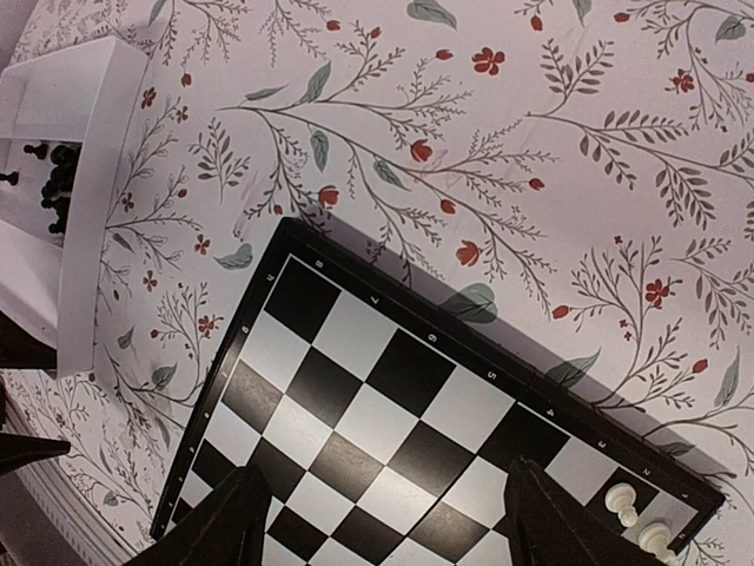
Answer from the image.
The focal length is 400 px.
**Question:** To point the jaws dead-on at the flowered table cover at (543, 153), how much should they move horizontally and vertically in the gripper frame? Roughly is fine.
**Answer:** Right: 78 millimeters; up: 67 millimeters.

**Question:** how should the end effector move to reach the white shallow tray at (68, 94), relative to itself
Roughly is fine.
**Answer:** Left: 286 millimeters; up: 129 millimeters; forward: 253 millimeters.

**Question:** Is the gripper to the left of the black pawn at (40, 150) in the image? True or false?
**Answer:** False.

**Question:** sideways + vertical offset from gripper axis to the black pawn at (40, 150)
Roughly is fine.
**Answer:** Shift 331 millimeters to the left and 82 millimeters up.

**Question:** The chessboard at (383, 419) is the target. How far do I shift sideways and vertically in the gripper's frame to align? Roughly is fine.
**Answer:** Right: 1 millimeter; down: 51 millimeters.

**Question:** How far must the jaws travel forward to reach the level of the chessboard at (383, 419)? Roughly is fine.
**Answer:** 76 millimeters.

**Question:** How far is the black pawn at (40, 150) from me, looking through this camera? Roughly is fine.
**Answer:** 282 millimeters.

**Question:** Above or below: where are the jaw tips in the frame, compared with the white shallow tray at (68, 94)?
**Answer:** In the frame, the jaw tips are below the white shallow tray at (68, 94).

